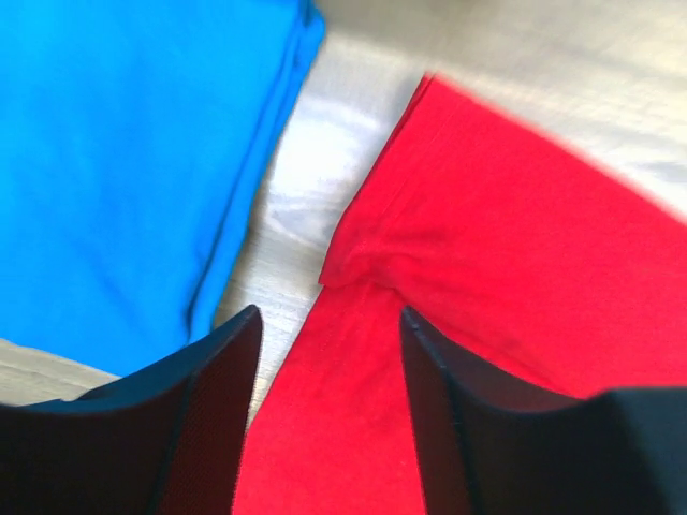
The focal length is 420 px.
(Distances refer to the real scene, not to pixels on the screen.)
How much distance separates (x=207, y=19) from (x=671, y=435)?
0.21 metres

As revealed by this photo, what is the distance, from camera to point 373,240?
208mm

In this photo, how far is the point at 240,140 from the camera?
0.614 feet

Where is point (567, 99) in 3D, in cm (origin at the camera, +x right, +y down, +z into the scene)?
(10.7, -7.9, 20.2)

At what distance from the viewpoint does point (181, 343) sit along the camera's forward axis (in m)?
0.20

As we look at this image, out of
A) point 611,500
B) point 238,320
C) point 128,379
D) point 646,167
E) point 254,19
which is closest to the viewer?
point 611,500

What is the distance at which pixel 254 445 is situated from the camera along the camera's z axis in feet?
0.78

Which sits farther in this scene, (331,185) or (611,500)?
(331,185)

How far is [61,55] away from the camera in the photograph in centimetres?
18.4

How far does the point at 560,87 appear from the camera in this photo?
20.2 centimetres

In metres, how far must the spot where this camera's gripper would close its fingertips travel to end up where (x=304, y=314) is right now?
0.08

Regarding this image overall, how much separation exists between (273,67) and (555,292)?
17.3 centimetres

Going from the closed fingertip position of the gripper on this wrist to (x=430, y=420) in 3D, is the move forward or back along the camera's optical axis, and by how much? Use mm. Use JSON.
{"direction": "back", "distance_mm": 55}

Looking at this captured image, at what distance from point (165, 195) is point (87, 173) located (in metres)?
0.04

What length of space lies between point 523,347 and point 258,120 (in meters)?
0.17

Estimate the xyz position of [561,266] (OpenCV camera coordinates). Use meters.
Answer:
(0.108, 0.002, 0.210)

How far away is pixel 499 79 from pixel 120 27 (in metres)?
0.17

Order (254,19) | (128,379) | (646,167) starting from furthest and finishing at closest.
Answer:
(646,167), (254,19), (128,379)

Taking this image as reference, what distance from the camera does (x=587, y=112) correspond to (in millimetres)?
203

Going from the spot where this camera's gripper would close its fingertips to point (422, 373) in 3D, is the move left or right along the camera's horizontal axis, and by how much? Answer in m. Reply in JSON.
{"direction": "right", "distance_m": 0.025}

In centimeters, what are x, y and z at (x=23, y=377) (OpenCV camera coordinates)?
(-18.4, 6.5, 23.7)

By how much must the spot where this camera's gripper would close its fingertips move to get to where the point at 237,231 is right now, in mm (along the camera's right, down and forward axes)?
(-45, -33, 48)

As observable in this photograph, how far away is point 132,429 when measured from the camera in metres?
0.06

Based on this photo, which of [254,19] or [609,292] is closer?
[254,19]

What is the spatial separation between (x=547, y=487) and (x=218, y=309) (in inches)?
7.91

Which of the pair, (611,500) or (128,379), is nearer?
(611,500)

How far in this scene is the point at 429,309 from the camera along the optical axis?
215 millimetres
